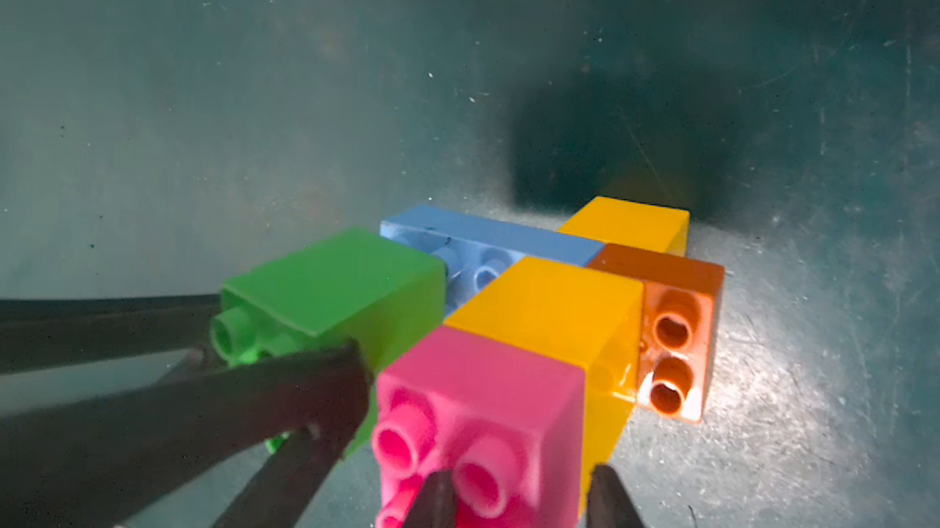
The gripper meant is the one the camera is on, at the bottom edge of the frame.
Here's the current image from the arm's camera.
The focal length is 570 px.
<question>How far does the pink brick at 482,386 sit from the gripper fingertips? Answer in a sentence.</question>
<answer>The fingertips are 0.8 inches from the pink brick at 482,386.</answer>
